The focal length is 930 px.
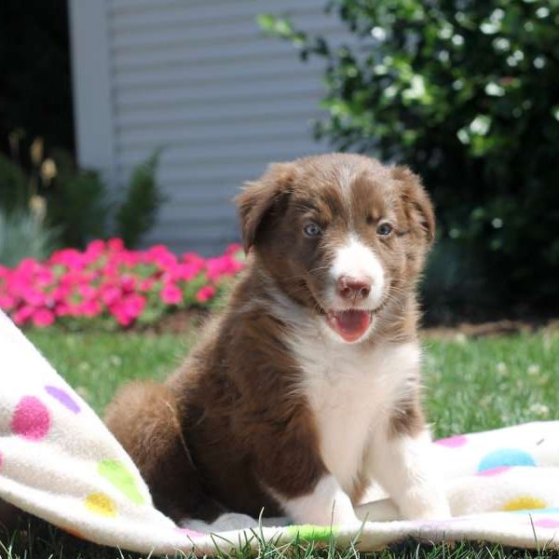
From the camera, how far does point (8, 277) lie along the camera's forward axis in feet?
29.0

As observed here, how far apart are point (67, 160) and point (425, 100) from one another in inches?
257

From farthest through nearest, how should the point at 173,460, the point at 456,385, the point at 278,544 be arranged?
1. the point at 456,385
2. the point at 173,460
3. the point at 278,544

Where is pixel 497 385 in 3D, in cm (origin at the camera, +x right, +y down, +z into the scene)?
(118, 57, 501)

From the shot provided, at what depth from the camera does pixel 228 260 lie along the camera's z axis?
8.78 m

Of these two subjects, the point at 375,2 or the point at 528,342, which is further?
the point at 375,2

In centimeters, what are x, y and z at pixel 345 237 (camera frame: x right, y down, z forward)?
(21, -13, 291)

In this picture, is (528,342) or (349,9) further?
(349,9)

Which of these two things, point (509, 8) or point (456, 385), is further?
point (509, 8)

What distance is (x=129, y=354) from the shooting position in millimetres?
6695

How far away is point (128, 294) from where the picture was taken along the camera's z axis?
863cm

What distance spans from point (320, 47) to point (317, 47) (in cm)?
6

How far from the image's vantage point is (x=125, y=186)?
487 inches

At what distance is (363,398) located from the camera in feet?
10.00

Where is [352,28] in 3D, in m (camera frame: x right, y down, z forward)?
(0.66, -2.26, 8.33)

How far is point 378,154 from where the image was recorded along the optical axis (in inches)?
339

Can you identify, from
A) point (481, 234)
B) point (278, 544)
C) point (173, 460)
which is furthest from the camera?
point (481, 234)

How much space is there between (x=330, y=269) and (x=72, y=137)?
14.0m

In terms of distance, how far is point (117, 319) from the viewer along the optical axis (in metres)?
8.34

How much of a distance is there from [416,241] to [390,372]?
469 mm

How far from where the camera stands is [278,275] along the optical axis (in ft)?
10.2

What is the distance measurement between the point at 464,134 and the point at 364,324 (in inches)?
185

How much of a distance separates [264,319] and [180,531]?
76 cm
